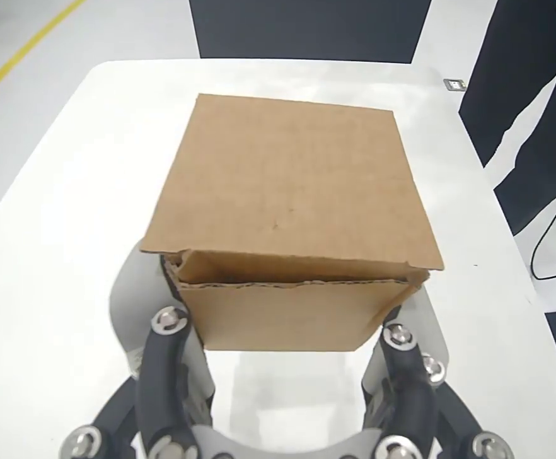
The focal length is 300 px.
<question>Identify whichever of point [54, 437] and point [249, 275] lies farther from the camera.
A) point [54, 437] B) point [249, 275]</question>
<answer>A</answer>
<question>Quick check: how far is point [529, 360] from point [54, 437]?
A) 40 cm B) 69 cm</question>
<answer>A</answer>
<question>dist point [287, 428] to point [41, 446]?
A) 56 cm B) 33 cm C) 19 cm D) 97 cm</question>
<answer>C</answer>
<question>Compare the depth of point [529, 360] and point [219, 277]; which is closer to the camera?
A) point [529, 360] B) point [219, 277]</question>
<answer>B</answer>
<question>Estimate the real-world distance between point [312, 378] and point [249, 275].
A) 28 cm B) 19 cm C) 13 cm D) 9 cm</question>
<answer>B</answer>
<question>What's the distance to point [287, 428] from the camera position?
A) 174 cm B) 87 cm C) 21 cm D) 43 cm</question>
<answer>C</answer>
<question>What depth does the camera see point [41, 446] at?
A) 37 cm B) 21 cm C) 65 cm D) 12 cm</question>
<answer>B</answer>
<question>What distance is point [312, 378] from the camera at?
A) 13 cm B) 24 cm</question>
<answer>B</answer>
